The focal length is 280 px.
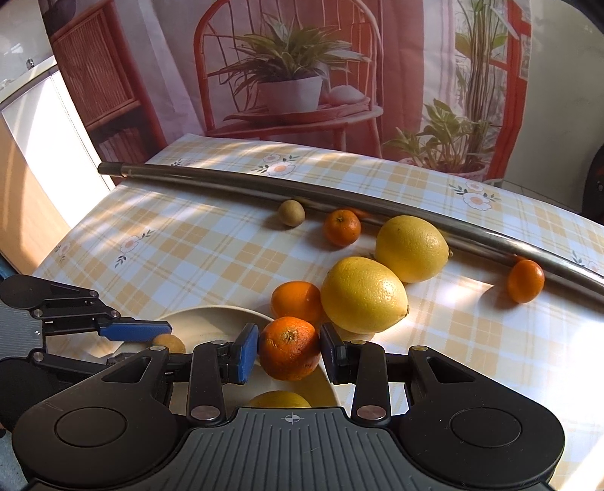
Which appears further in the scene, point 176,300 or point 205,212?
point 205,212

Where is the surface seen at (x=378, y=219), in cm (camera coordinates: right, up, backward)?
(8.5, 4.3, -26.0)

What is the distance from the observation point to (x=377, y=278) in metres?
0.18

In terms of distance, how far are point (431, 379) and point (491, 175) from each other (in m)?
0.95

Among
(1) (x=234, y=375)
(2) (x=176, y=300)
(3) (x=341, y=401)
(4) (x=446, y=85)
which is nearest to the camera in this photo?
(1) (x=234, y=375)

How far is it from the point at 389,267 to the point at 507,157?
33.37 inches

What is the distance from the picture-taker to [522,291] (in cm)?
17.7

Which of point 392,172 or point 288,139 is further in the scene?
point 288,139

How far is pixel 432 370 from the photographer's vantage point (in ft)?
0.25

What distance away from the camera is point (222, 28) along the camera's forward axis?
1.327ft

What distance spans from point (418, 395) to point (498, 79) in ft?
2.75

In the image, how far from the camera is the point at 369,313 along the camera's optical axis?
6.94 inches

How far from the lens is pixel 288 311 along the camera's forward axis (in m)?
0.20

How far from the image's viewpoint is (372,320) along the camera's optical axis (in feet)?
0.58

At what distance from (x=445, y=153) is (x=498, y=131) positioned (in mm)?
201

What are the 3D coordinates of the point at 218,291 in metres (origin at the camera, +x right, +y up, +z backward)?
(-0.066, -0.025, -0.255)

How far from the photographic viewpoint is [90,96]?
443 mm
